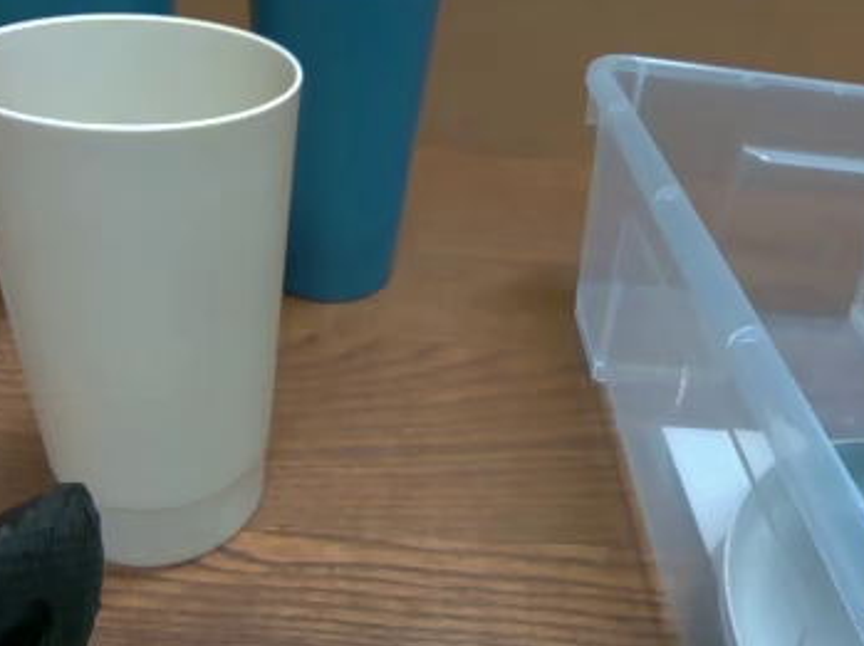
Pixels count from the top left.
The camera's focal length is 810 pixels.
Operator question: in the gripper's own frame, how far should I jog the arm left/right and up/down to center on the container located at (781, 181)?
You'd move 15.0 cm right and 8.9 cm down.
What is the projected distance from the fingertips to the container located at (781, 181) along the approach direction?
About 33.2 cm along the axis.
